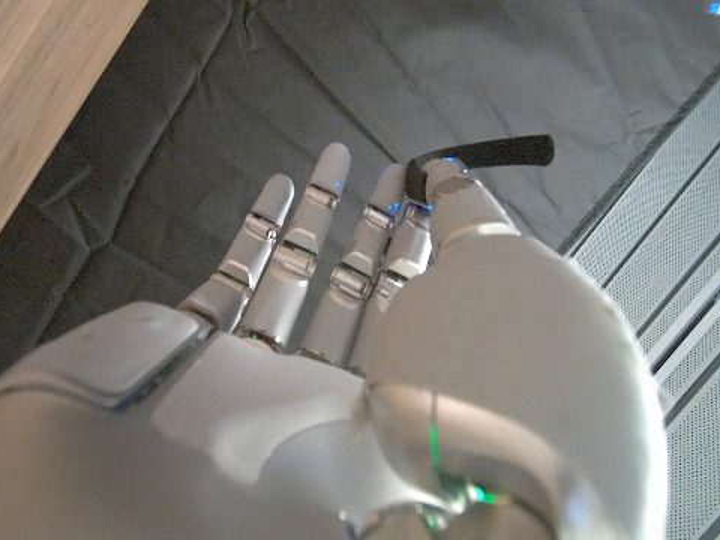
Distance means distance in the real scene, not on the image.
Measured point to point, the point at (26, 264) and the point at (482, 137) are 30 inches apart.
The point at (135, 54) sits 17 inches from the camera.
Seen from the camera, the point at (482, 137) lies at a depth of 25 inches.
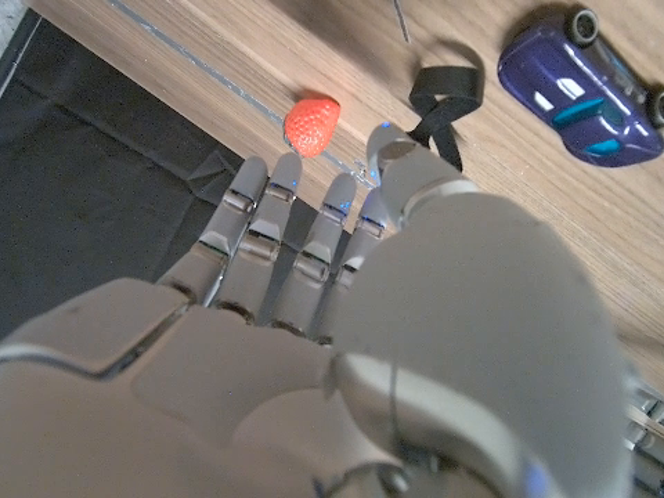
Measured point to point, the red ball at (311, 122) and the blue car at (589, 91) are 6 inches apart.
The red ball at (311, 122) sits 9 inches from the camera.
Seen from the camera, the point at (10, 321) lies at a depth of 19 inches.
